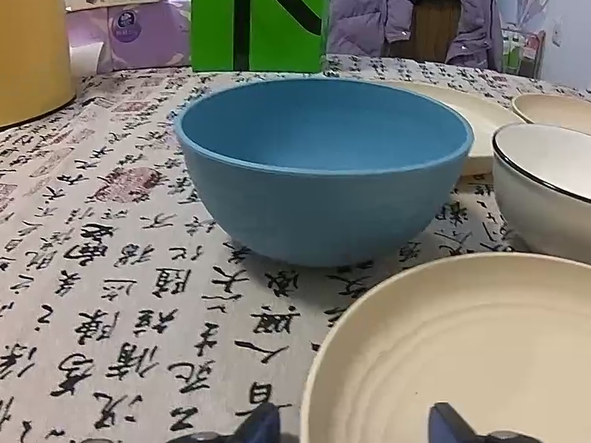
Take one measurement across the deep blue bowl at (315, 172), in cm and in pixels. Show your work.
Real size ≈ 12.1 cm
Opposite edges: (189, 172), (460, 172)
Apparent size = 460 − 189 = 271 px
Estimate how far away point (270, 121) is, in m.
0.294
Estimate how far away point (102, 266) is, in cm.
24.8
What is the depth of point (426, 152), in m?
0.273
